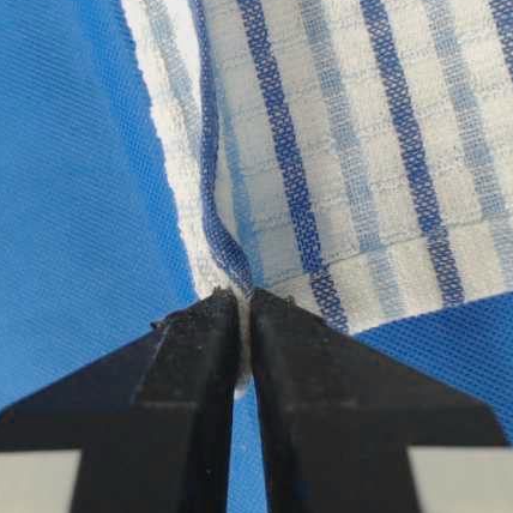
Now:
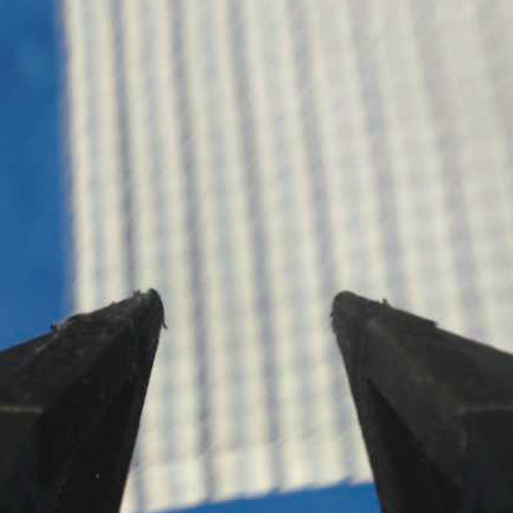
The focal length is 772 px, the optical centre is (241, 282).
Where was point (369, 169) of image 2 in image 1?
out of view
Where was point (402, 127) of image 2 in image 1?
out of view
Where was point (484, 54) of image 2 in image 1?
out of view
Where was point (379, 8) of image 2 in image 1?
out of view
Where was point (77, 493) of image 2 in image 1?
on the gripper
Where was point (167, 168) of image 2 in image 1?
out of view
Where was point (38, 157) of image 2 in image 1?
out of view
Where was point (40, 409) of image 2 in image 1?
on the gripper
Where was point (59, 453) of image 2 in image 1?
on the gripper
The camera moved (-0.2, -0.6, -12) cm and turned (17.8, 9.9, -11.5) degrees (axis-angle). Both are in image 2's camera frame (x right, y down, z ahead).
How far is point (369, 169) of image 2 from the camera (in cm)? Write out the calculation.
Same point in image 1: out of view, so can't triangulate
Depth ≈ 32.8 cm
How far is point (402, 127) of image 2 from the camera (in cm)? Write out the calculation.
Same point in image 1: out of view, so can't triangulate
Depth ≈ 32.8 cm
